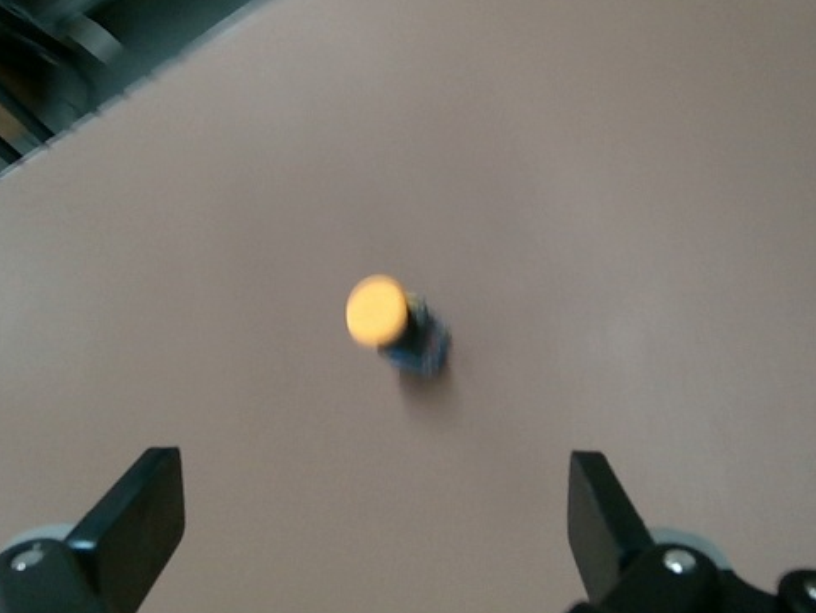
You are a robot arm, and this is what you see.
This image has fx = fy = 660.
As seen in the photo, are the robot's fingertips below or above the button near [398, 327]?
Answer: Below.
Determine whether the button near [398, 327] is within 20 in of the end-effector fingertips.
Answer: Yep.
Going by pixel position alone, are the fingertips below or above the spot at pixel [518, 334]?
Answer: Below.
